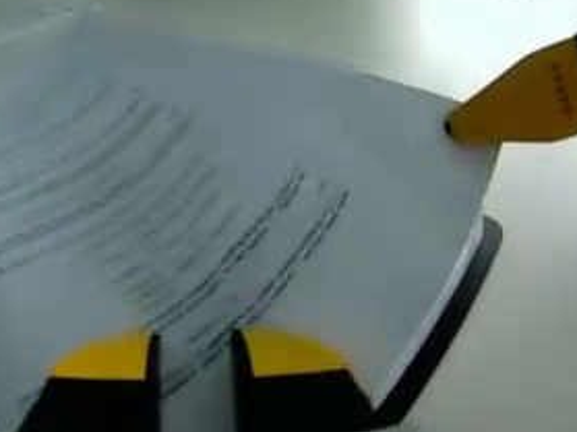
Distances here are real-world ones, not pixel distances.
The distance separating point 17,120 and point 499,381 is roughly 26.6 cm.
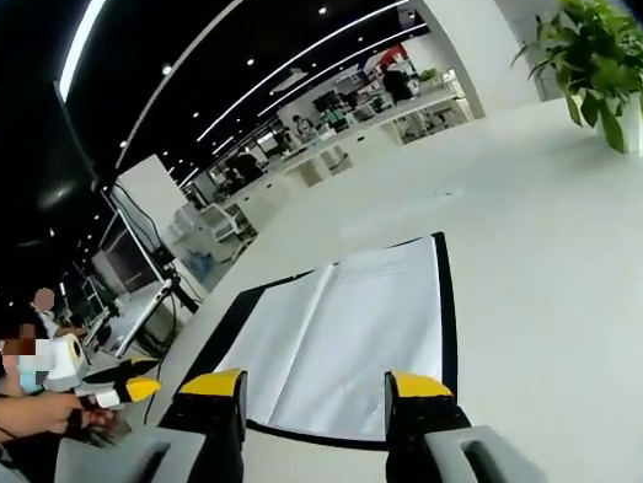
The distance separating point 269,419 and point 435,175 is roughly 61.7 cm.
